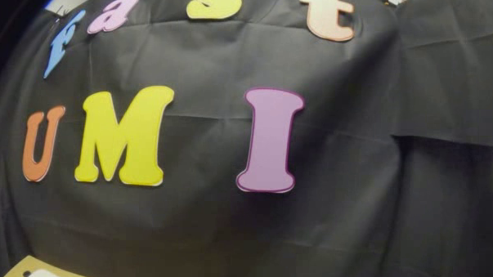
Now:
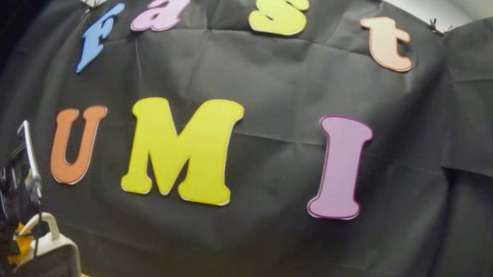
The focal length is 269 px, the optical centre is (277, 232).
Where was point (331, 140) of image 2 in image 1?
[257, 112]
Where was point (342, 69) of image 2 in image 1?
[276, 44]
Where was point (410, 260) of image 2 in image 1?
[362, 234]
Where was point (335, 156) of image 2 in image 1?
[262, 128]
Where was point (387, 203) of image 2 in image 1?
[331, 175]
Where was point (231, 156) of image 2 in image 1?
[163, 138]
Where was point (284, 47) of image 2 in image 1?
[218, 30]
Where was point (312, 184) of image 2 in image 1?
[240, 157]
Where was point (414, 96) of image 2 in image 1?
[356, 63]
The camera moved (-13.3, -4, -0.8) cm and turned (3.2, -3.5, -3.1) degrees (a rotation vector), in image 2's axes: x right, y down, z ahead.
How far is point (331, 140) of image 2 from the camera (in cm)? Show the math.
Match in image 1: (257, 112)
Lens distortion: too large to triangulate
Depth by eye ≈ 72.8 cm
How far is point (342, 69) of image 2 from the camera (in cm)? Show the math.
Match in image 1: (276, 44)
Lens distortion: too large to triangulate
Depth by eye ≈ 70.0 cm
